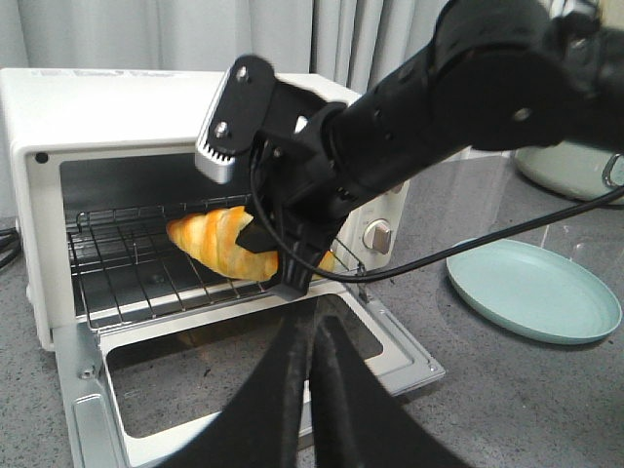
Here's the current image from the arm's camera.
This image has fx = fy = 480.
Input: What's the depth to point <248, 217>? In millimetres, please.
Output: 416 millimetres
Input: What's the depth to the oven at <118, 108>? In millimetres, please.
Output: 389 millimetres
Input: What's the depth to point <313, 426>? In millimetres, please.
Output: 96 millimetres
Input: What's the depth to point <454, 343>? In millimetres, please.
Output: 485 millimetres
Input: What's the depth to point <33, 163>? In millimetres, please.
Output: 314 millimetres
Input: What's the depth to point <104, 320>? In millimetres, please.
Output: 401 millimetres
